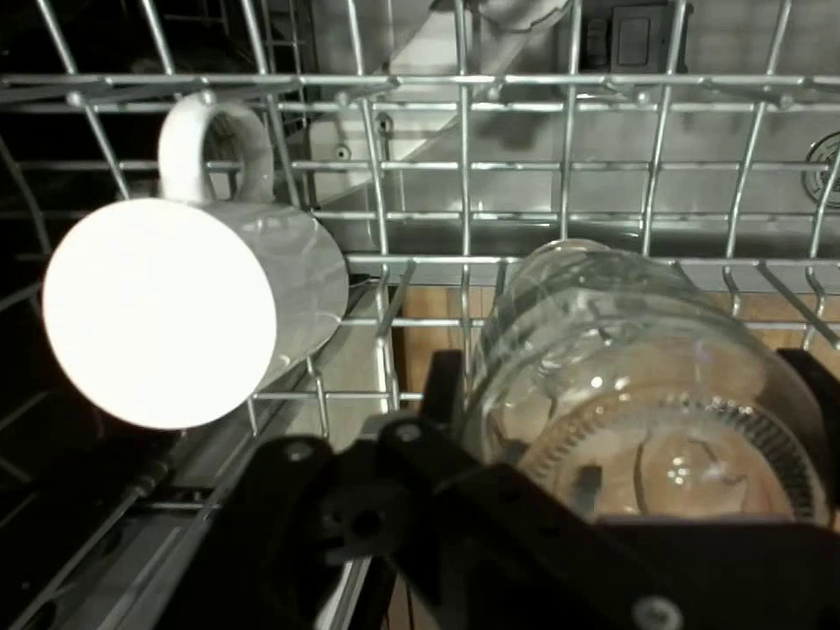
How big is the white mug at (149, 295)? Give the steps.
Actual span ≈ 10.0 cm
Endpoints: (58, 360), (278, 204)
Span in pixels = sqrt((278 - 58)^2 + (360 - 204)^2) = 270 px
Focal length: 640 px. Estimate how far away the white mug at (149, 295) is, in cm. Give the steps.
Distance = focal length * actual span / span in pixels = 640 * 10.0 / 270 = 23.7 cm
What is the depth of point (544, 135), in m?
0.31
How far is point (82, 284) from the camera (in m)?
0.22
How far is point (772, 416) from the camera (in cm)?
13.3
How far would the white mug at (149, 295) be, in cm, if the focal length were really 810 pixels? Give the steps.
Distance = focal length * actual span / span in pixels = 810 * 10.0 / 270 = 30.0 cm
